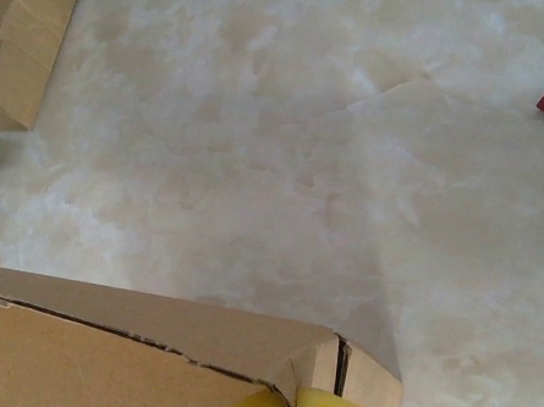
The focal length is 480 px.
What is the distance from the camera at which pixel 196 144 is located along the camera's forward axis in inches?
13.85

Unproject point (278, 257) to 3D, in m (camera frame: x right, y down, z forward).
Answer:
(0.004, 0.034, 0.297)

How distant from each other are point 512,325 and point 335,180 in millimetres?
130

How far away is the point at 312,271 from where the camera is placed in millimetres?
285

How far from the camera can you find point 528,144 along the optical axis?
0.861 feet

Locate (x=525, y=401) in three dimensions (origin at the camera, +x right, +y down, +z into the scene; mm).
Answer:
(122, 95, 221)

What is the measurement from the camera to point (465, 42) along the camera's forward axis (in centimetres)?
29.8

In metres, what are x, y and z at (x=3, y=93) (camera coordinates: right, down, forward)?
(-0.215, -0.088, 0.396)

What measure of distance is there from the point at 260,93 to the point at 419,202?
0.14m

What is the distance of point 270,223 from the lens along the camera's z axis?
0.31 meters

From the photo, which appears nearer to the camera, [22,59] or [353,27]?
[353,27]

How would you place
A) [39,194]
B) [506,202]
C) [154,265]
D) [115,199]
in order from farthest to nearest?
[39,194]
[115,199]
[154,265]
[506,202]

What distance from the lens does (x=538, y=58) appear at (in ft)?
0.91

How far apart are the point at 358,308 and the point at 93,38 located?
337 mm

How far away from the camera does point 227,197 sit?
0.33 m

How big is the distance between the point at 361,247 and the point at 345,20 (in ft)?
0.54

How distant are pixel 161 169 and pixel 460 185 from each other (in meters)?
0.21

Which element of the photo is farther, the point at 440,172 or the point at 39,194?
the point at 39,194

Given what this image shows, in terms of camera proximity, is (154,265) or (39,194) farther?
(39,194)

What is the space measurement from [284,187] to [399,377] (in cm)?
13.5

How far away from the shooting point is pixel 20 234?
1.283ft

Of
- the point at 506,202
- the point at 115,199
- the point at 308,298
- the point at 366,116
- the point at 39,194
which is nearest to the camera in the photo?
the point at 506,202

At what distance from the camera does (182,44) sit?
39.2 centimetres
